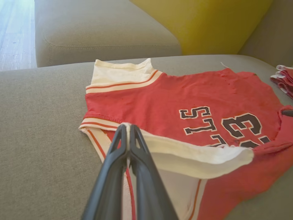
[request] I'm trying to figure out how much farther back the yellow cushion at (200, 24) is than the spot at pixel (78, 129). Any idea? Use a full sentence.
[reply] Measured from the camera, the yellow cushion at (200, 24) sits behind the spot at pixel (78, 129) by 45.4 centimetres.
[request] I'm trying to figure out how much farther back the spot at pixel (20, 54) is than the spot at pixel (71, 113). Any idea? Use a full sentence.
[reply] Measured from the camera, the spot at pixel (20, 54) sits behind the spot at pixel (71, 113) by 66.1 centimetres.
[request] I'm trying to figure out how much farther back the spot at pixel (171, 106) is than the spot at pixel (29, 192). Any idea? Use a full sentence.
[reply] Measured from the camera, the spot at pixel (171, 106) sits behind the spot at pixel (29, 192) by 13.8 centimetres.
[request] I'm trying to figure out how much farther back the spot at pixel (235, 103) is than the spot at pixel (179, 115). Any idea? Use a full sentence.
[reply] Measured from the camera, the spot at pixel (235, 103) sits behind the spot at pixel (179, 115) by 6.5 centimetres.
